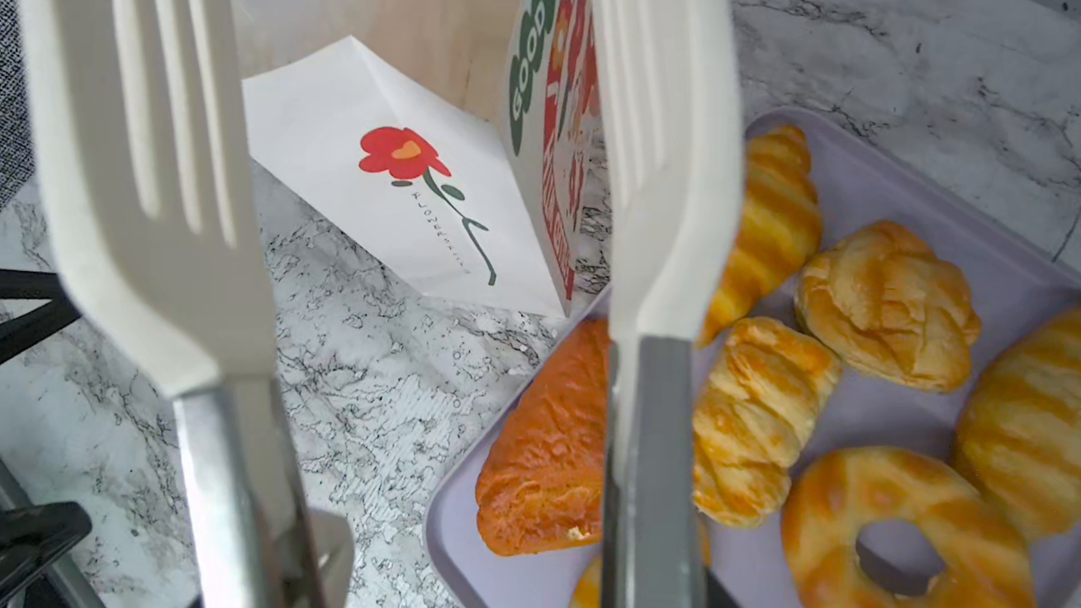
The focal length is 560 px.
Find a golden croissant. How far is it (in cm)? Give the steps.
Location: (775, 376)
Edge pixels: (710, 517), (795, 331)
Apparent span = sqrt((795 - 710)^2 + (517 - 331)^2) = 205 px
Physical span ≈ 10.7 cm
Depth = focal length * physical span / apparent span = 560 * 10.7 / 205 = 29.2 cm
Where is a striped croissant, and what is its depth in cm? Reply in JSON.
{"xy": [1055, 424], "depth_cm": 27.5}
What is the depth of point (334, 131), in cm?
19.8
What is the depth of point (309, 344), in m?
0.423
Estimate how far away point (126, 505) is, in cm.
41.6
